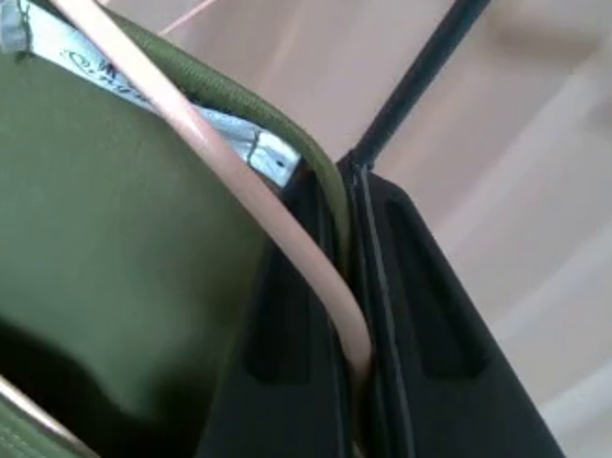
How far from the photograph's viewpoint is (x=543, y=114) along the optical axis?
2.193ft

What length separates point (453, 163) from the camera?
72.2 cm

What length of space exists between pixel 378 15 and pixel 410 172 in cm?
21.7

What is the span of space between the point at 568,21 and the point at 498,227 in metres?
0.29

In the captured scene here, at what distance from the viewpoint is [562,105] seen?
0.66m

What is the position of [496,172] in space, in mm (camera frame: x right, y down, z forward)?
(228, -67, 734)

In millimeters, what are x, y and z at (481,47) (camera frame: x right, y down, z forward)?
(174, -180, 604)

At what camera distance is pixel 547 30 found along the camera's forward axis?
594mm

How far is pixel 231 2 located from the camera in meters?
0.58

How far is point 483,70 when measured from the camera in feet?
2.05

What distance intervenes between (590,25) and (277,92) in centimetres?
31.6

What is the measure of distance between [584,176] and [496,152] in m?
0.12

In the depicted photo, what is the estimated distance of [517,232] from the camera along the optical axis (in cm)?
81.4

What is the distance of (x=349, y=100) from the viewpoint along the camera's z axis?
2.148ft

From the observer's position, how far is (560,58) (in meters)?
0.62

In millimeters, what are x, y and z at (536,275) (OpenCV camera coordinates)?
(328, 67, 877)
